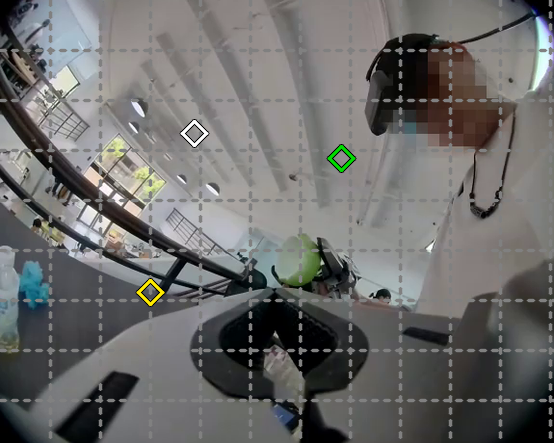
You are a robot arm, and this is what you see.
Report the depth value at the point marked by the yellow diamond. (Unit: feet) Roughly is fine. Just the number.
2
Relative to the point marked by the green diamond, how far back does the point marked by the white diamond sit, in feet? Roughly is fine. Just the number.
5
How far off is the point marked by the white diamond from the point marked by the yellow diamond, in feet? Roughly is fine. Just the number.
17
